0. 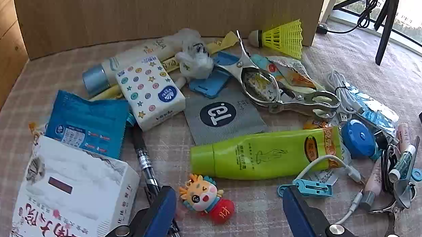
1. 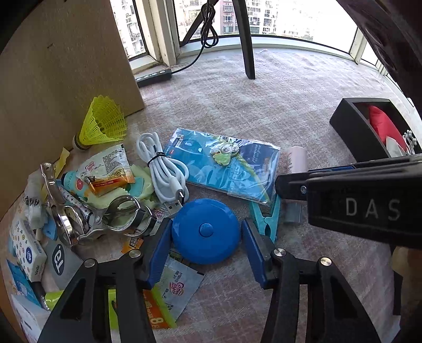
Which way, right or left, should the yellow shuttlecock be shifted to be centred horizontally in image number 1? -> Right.
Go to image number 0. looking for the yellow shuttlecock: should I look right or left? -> Right.
